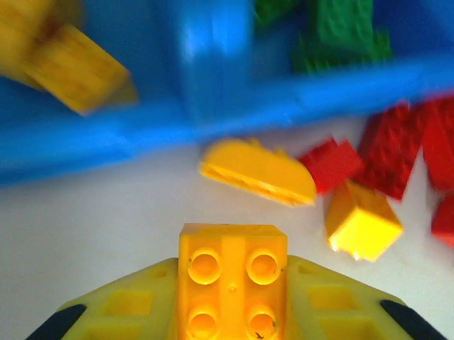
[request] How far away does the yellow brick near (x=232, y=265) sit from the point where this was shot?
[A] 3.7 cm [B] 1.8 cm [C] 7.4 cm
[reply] C
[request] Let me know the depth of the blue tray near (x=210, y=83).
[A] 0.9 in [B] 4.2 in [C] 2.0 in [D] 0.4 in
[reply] B
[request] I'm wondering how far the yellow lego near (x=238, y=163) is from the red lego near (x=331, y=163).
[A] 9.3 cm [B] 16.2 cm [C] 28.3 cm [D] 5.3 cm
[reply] D
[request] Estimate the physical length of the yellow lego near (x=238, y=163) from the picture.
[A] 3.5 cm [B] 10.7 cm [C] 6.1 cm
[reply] C
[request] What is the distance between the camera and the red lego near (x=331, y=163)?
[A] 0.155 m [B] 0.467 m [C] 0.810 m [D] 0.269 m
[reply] A
